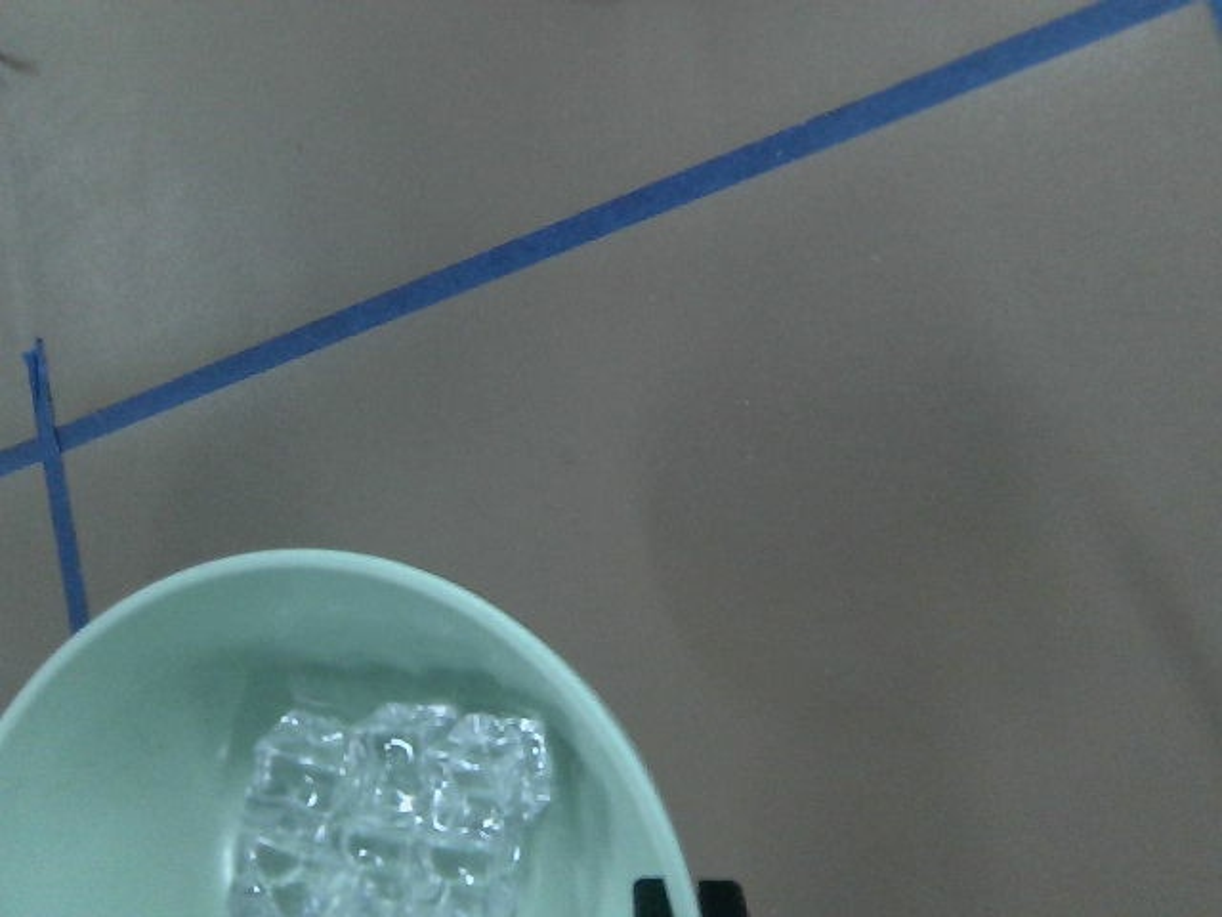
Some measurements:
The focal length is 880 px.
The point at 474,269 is 0.0 cm above the tabletop.
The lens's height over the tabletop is 25.1 cm.
